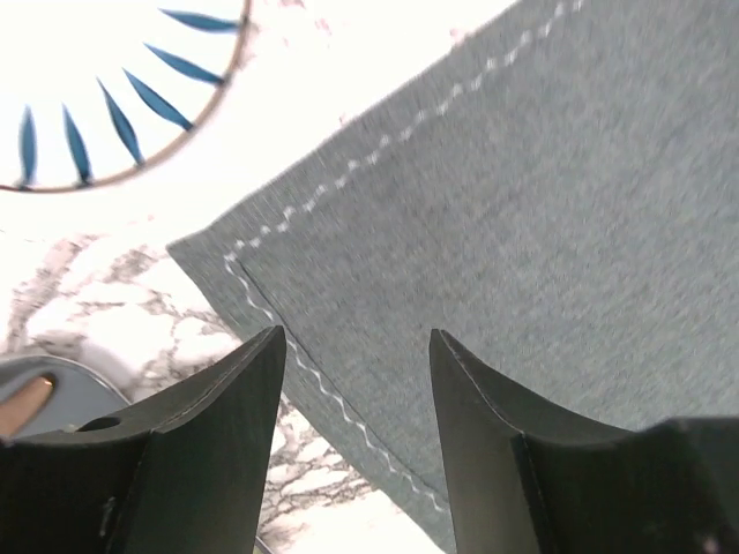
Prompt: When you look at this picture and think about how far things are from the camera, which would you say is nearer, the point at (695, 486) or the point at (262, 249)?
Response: Depth-wise, of the point at (695, 486) and the point at (262, 249), the nearer is the point at (695, 486).

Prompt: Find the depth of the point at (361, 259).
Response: The picture puts the point at (361, 259) at a depth of 256 millimeters.

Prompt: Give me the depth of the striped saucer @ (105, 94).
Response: The camera is separated from the striped saucer @ (105, 94) by 218 millimeters.

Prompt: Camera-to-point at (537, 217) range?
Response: The camera is separated from the point at (537, 217) by 263 millimeters.

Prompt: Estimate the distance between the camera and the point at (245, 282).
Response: In camera coordinates, the point at (245, 282) has a depth of 252 millimeters.

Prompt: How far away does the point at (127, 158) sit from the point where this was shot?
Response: From the lens, the point at (127, 158) is about 224 millimeters away.

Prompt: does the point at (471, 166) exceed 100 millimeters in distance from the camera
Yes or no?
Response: yes

